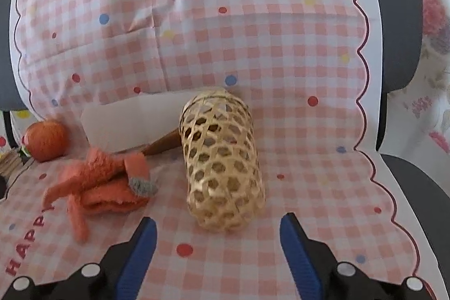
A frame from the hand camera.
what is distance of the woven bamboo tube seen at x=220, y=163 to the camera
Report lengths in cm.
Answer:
20.7 centimetres.
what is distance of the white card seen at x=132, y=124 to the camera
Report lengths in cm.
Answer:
34.3 centimetres.
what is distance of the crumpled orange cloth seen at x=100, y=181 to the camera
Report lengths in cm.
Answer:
24.3 centimetres.
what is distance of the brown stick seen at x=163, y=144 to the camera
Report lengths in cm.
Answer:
33.8 centimetres.
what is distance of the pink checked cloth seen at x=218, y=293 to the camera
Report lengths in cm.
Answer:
18.0 centimetres.
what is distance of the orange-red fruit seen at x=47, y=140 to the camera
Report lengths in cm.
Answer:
34.1 centimetres.
